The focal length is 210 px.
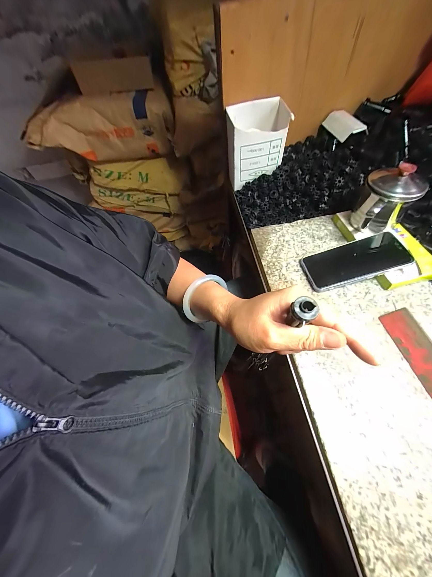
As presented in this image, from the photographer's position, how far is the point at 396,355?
0.292 metres

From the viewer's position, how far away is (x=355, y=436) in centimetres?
25.1

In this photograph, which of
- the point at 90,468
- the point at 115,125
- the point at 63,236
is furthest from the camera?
the point at 115,125

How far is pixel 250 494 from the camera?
0.347 meters

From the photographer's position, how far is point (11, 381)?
131 mm

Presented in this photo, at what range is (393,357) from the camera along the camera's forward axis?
0.291 metres

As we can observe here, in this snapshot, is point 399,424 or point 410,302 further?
point 410,302

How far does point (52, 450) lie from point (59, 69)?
1498 millimetres

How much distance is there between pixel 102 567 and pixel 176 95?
1.135 metres

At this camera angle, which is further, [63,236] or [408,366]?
[408,366]

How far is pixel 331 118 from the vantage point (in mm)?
471

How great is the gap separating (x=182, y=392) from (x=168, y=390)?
0.078 metres

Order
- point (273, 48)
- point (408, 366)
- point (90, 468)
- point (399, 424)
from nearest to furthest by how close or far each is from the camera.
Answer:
point (90, 468) → point (399, 424) → point (408, 366) → point (273, 48)

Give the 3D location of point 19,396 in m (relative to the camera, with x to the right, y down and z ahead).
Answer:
(-0.127, 0.069, 0.132)

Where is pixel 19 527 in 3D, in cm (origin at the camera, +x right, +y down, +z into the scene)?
(-11.6, 14.1, 12.1)

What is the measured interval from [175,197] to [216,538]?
1121 millimetres

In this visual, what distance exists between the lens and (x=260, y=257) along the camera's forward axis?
40.7 centimetres

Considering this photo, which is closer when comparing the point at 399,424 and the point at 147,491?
the point at 147,491

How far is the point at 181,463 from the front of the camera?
250 mm

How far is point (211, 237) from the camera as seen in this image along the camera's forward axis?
4.266ft

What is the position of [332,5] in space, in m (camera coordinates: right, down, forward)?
(0.182, -0.441, 0.320)

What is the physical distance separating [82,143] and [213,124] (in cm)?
49.8

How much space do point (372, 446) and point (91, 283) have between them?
363 mm
